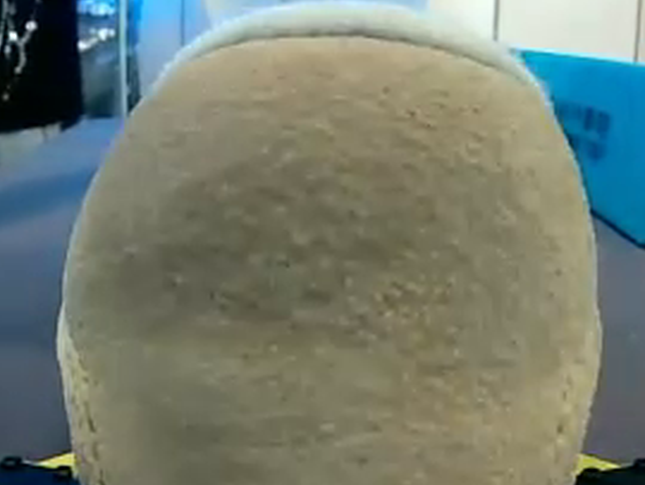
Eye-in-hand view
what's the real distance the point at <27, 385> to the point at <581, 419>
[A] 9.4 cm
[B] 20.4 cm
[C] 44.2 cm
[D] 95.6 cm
[B]
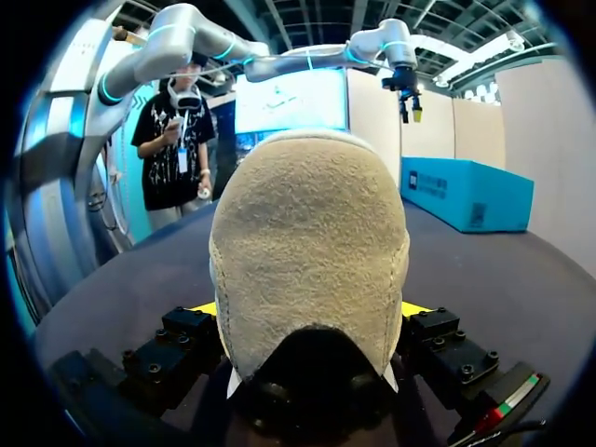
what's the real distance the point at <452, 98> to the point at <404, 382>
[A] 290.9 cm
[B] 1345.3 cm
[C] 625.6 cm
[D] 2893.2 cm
[A]
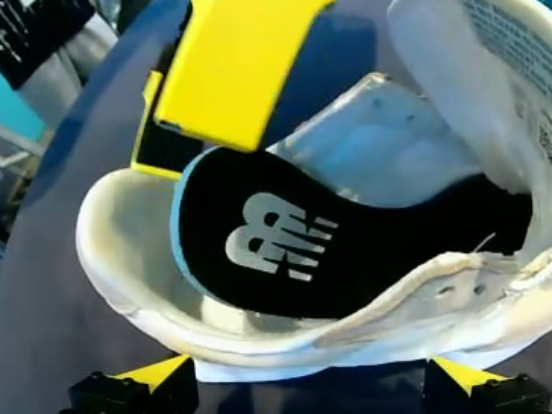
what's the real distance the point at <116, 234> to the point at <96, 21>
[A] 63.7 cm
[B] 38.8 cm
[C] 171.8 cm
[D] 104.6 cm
[D]
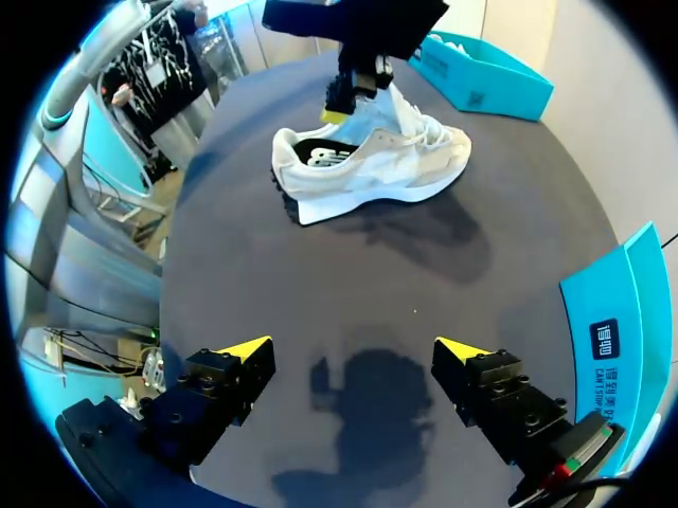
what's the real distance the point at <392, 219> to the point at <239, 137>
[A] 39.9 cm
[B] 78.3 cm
[A]
